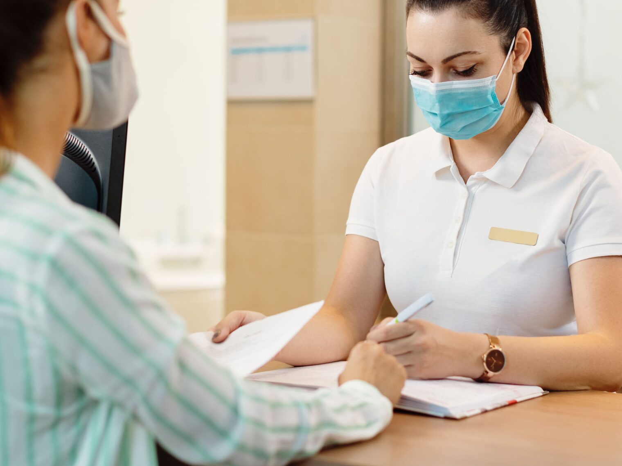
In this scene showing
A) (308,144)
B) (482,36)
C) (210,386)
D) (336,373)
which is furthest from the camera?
(308,144)

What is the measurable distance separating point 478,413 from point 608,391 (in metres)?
0.39

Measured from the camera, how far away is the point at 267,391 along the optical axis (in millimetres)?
1044

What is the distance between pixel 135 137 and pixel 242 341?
425 centimetres

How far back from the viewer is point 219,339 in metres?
1.52

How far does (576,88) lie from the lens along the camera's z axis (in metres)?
3.22

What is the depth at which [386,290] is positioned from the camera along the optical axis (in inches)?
75.4

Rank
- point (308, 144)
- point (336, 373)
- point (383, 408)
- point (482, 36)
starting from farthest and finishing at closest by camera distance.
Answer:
point (308, 144) > point (482, 36) > point (336, 373) > point (383, 408)

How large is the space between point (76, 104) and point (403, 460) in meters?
0.53

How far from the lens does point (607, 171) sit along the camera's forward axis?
1.67 m

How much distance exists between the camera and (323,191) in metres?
3.34

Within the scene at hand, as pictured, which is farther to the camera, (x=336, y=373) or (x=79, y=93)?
(x=336, y=373)

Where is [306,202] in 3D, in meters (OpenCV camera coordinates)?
(-0.02, -0.10, 3.33)

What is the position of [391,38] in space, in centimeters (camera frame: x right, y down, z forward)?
(29, -71, 352)

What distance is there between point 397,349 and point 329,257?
200 centimetres

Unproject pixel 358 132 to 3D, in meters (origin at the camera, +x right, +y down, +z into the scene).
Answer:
(0.17, -0.36, 3.48)

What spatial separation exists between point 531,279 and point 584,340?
20cm

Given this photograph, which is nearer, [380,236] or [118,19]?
[118,19]

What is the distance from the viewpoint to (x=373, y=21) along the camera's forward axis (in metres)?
3.50

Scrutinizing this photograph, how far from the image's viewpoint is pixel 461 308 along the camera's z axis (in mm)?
1744

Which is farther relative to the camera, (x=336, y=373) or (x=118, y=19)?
(x=336, y=373)

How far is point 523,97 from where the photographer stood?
6.17 ft

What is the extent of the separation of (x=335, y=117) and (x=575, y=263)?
1838mm
